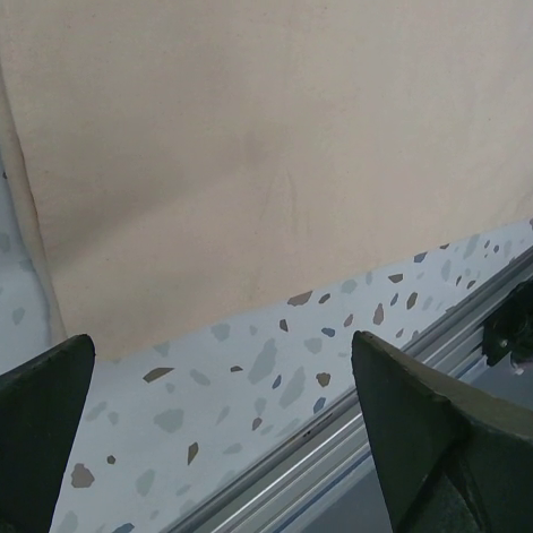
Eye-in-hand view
<question>How far must I translate sideways so my jaws align with the tan wrap sheet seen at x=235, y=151 in centimeters?</question>
<answer>Right by 0.3 centimetres.</answer>
<question>Quick check: fingertips to the tan wrap sheet, along the approach axis, how far in centimeters?</question>
<answer>11.0 centimetres.</answer>
